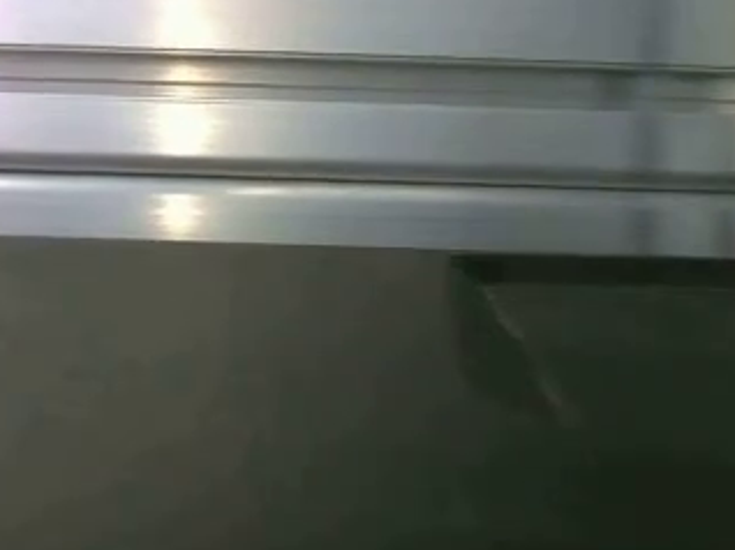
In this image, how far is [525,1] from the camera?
0.191 m

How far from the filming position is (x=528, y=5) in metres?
0.191

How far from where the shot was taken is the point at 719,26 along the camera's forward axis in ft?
0.620

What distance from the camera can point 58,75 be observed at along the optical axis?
203mm

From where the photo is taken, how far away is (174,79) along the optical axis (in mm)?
201

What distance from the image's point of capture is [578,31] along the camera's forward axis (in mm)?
191

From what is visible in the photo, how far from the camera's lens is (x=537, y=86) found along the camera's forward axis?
19.7 cm

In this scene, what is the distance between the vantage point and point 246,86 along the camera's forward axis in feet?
0.660

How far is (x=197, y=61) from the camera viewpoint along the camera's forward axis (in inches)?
7.87

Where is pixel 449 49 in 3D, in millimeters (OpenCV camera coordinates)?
(18, -48, 194)
